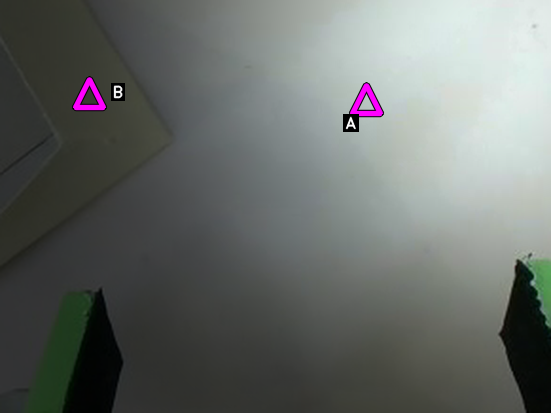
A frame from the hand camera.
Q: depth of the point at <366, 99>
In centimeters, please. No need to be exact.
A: 24
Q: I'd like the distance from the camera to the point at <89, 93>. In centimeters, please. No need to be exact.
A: 19
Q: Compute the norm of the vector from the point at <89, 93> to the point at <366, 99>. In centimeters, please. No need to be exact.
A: 10
